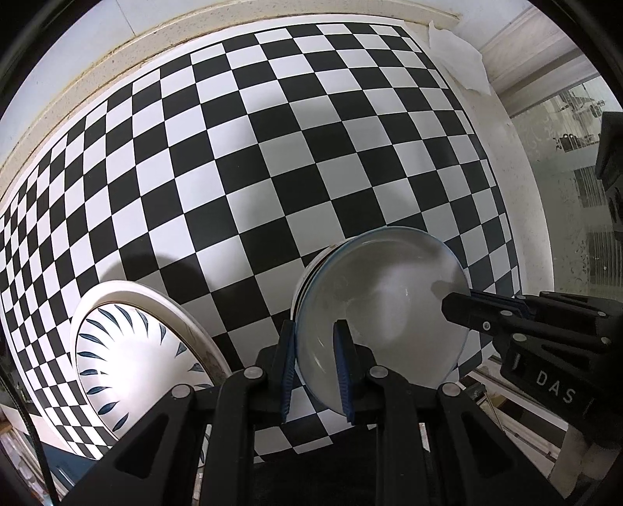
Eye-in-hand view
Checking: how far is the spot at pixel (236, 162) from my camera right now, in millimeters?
217 mm.

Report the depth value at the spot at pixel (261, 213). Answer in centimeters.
22.3 cm.

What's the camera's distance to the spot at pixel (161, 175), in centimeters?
20.4 cm.

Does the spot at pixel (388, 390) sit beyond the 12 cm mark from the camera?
No.

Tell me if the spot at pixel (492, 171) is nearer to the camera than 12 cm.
No.

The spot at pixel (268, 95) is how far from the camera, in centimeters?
21.9 cm.

